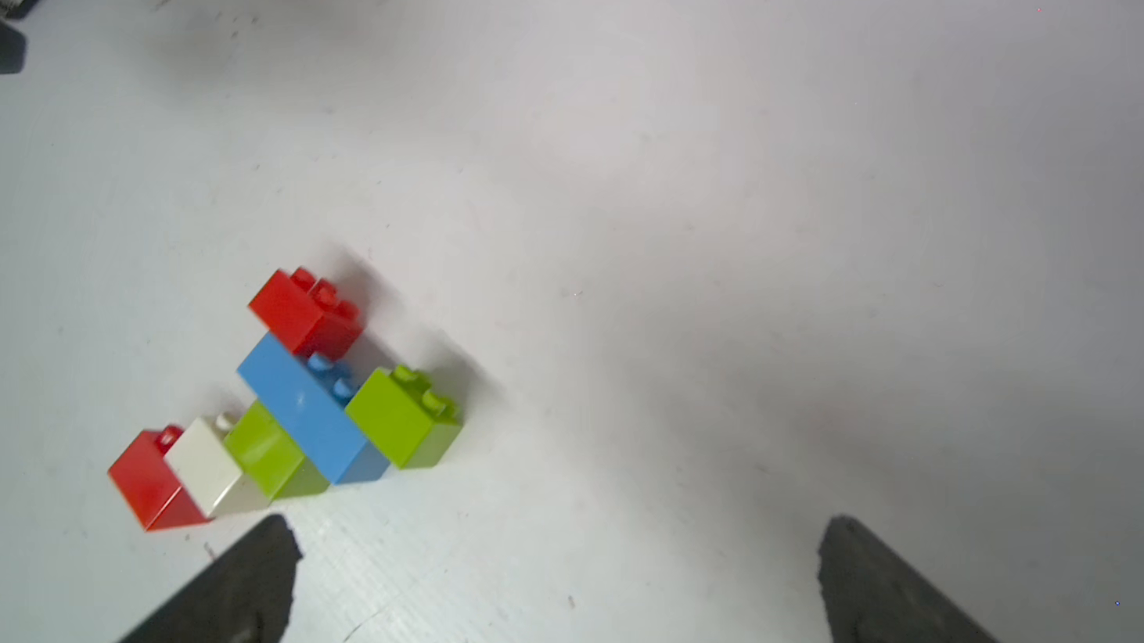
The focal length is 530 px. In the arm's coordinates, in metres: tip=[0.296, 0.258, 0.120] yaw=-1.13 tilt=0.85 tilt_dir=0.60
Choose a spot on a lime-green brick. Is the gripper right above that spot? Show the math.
Lime-green brick: pixel (401, 414)
Where the gripper would land: (597, 509)
Gap right in the image ≈ -0.068 m
Gap up in the image ≈ 0.030 m
Image right, in the arm's axes = (cos(yaw), sin(yaw)) = (cos(-1.13), sin(-1.13)) = (0.427, -0.904)
Image up, in the arm's axes = (-sin(yaw), cos(yaw)) = (0.904, 0.427)
Move = gap right * image right + gap up * image up = -0.068 * (0.427, -0.904) + 0.030 * (0.904, 0.427) = (-0.002, 0.074) m
Target = tip + move = (0.296, 0.258) + (-0.002, 0.074) = (0.294, 0.332) m
Distance to move = sqrt((-0.002)^2 + 0.074^2) = 0.074 m
Lined up (within 0.02 m)? 0.074 >= 0.02, so no
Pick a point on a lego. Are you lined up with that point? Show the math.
Lego: pixel (302, 310)
Where the gripper would land: (597, 509)
Gap right in the image ≈ -0.113 m
Gap up in the image ≈ 0.068 m
Image right, in the arm's axes = (cos(yaw), sin(yaw)) = (cos(-1.13), sin(-1.13)) = (0.427, -0.904)
Image up, in the arm's axes = (-sin(yaw), cos(yaw)) = (0.904, 0.427)
Move = gap right * image right + gap up * image up = -0.113 * (0.427, -0.904) + 0.068 * (0.904, 0.427) = (0.013, 0.131) m
Target = tip + move = (0.296, 0.258) + (0.013, 0.131) = (0.309, 0.389) m
Distance to move = sqrt(0.013^2 + 0.131^2) = 0.132 m
Lined up (within 0.02 m)? 0.132 >= 0.02, so no
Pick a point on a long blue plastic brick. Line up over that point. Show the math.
Long blue plastic brick: pixel (302, 391)
Where the gripper would land: (597, 509)
Gap right in the image ≈ -0.107 m
Gap up in the image ≈ 0.037 m
Image right, in the arm's axes = (cos(yaw), sin(yaw)) = (cos(-1.13), sin(-1.13)) = (0.427, -0.904)
Image up, in the arm's axes = (-sin(yaw), cos(yaw)) = (0.904, 0.427)
Move = gap right * image right + gap up * image up = -0.107 * (0.427, -0.904) + 0.037 * (0.904, 0.427) = (-0.012, 0.113) m
Target = tip + move = (0.296, 0.258) + (-0.012, 0.113) = (0.284, 0.371) m
Distance to move = sqrt((-0.012)^2 + 0.113^2) = 0.114 m
Lined up before moving (within 0.02 m)? 0.114 >= 0.02, so no
